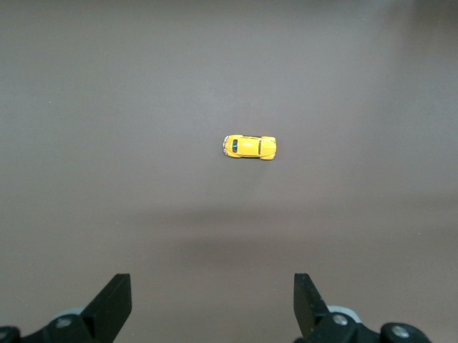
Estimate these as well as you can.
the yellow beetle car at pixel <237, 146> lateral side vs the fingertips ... Right.
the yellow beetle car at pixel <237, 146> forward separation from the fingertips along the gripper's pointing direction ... 404 millimetres.
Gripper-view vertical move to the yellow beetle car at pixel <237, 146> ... Up.
